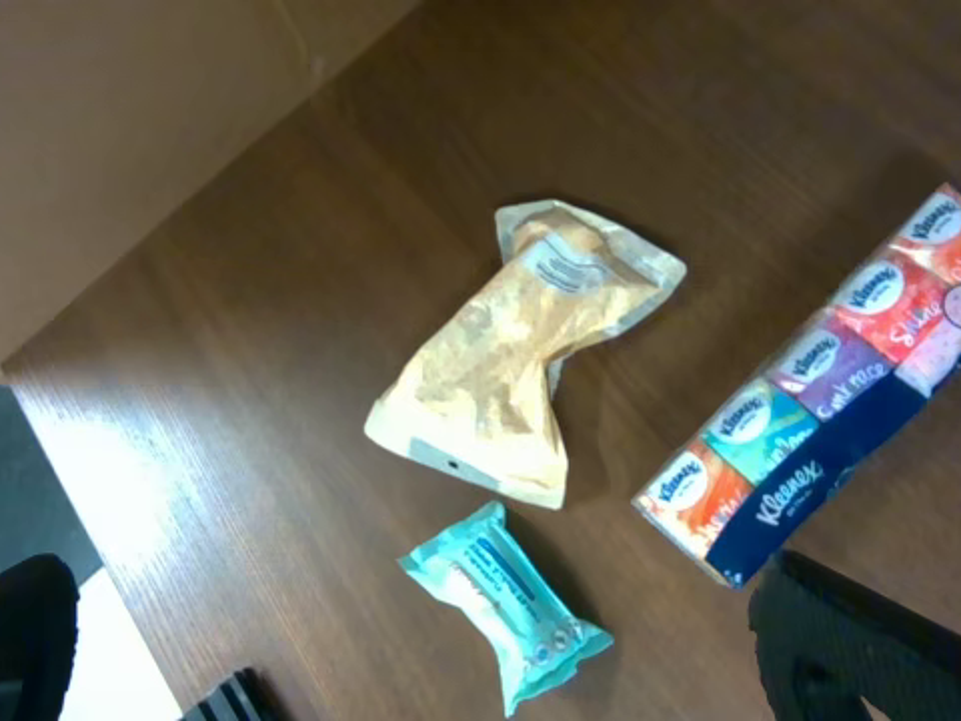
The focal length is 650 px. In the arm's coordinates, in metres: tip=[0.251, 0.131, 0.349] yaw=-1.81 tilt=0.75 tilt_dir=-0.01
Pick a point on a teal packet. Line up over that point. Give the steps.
Teal packet: at (471, 567)
Spot straight below the gripper: (551, 555)
Gap right in the picture: about -0.048 m
Gap up in the picture: about -0.007 m
Picture right, in the arm's axes = (cos(yaw), sin(yaw)) = (cos(-1.81), sin(-1.81)) = (-0.237, -0.972)
Picture up, in the arm's axes = (-sin(yaw), cos(yaw)) = (0.972, -0.237)
Move = gap right * picture right + gap up * picture up = -0.048 * (-0.237, -0.972) + (-0.007) * (0.972, -0.237) = (0.005, 0.048) m
Target = tip + move = (0.251, 0.131) + (0.005, 0.048) = (0.256, 0.179) m
Length of the move = sqrt(0.005^2 + 0.048^2) = 0.048 m
Lined up to begin with (within 0.02 m)? 0.048 >= 0.02, so no
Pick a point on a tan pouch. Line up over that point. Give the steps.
Tan pouch: at (463, 417)
Spot straight below the gripper: (551, 555)
Gap right in the picture: about -0.055 m
Gap up in the picture: about 0.091 m
Picture right, in the arm's axes = (cos(yaw), sin(yaw)) = (cos(-1.81), sin(-1.81)) = (-0.237, -0.972)
Picture up, in the arm's axes = (-sin(yaw), cos(yaw)) = (0.972, -0.237)
Move = gap right * picture right + gap up * picture up = -0.055 * (-0.237, -0.972) + 0.091 * (0.972, -0.237) = (0.101, 0.032) m
Target = tip + move = (0.251, 0.131) + (0.101, 0.032) = (0.352, 0.163) m
Length of the move = sqrt(0.101^2 + 0.032^2) = 0.106 m
Lined up to begin with (within 0.02 m)? 0.106 >= 0.02, so no
